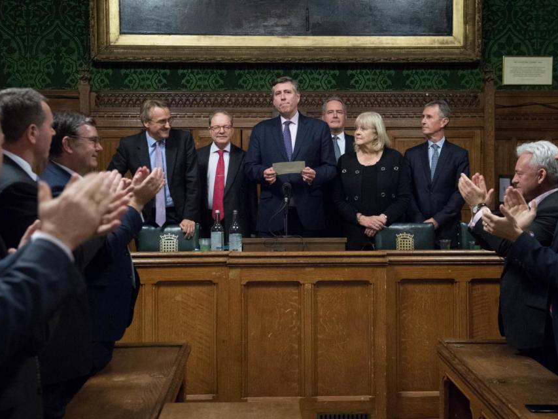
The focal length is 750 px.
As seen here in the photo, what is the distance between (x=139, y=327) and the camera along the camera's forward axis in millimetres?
4415

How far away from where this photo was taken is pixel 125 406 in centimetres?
254

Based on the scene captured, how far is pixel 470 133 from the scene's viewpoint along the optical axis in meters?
7.29

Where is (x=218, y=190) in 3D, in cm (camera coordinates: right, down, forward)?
(-46, -14, 566)

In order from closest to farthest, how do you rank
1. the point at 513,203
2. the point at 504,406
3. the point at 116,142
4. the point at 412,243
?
the point at 504,406
the point at 513,203
the point at 412,243
the point at 116,142

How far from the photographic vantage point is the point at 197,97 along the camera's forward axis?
735 cm

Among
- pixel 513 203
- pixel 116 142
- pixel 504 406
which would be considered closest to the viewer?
pixel 504 406

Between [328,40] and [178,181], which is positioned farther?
[328,40]

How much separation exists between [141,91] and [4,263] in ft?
19.7

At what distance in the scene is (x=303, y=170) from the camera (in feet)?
16.7

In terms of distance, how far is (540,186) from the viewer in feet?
11.5

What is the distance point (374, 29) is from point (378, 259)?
12.3 feet

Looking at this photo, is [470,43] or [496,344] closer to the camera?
[496,344]

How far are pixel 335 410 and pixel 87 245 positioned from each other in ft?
7.78

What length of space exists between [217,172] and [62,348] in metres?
3.36

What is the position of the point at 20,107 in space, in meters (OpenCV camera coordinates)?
(-0.77, -0.31, 2.26)

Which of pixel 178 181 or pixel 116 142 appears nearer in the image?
pixel 178 181

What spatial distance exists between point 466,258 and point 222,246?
5.08 ft

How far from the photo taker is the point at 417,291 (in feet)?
14.8

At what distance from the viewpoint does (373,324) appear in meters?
4.34

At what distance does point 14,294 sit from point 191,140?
13.7 ft

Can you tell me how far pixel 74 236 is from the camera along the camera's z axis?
1.49m

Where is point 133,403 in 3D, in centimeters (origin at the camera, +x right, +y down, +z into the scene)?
(-50, 66, 257)
